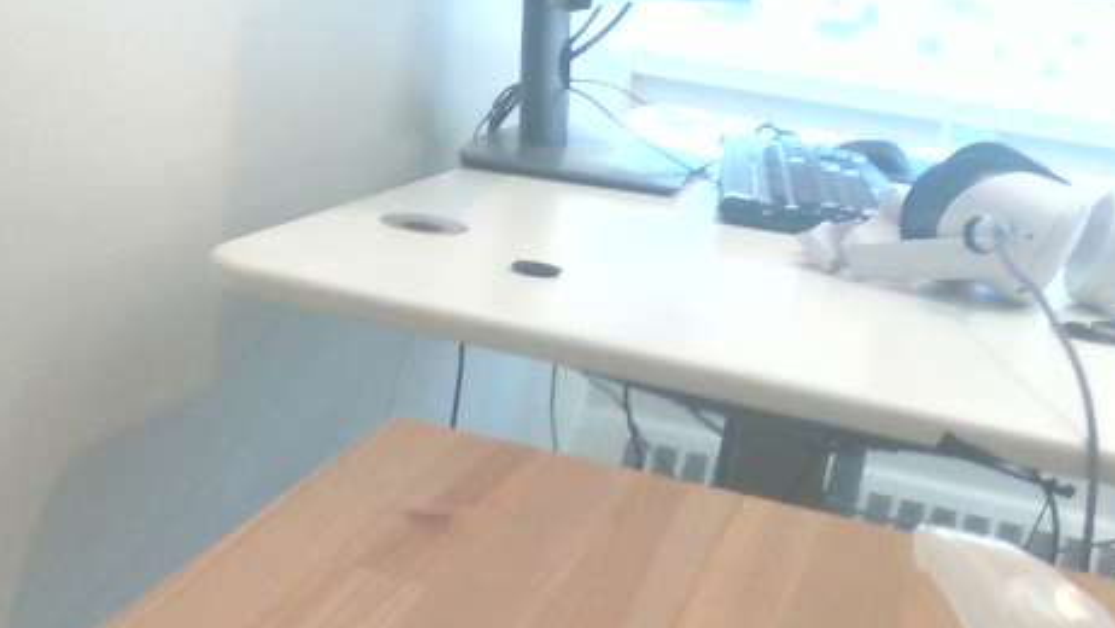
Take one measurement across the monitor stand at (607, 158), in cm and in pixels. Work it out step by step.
True size ≈ 23.1 cm
Opposite edges: (473, 139), (690, 171)
Size in the image = √((690 − 473)² + (171 − 139)²) = 219 px
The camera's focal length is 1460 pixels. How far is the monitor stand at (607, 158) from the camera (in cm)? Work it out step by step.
Distance = focal length × true size ÷ size in the image = 1460 × 23.1 ÷ 219 = 154.0 cm
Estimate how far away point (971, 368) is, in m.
0.940
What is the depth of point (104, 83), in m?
0.973
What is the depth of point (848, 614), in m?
0.601
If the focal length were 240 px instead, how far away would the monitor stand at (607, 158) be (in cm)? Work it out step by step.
Distance = focal length × true size ÷ size in the image = 240 × 23.1 ÷ 219 = 25.3 cm
